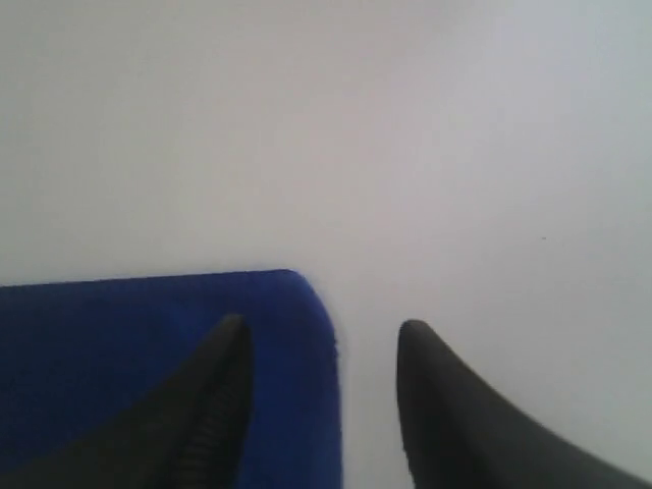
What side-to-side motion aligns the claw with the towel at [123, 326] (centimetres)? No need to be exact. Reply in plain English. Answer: Compared with the fingertips, the towel at [123, 326] sits off to the side by 7cm to the left.
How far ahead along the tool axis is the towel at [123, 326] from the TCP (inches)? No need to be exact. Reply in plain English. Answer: Projected onto the approach axis, the distance from the fingertips to the towel at [123, 326] comes to 2in.
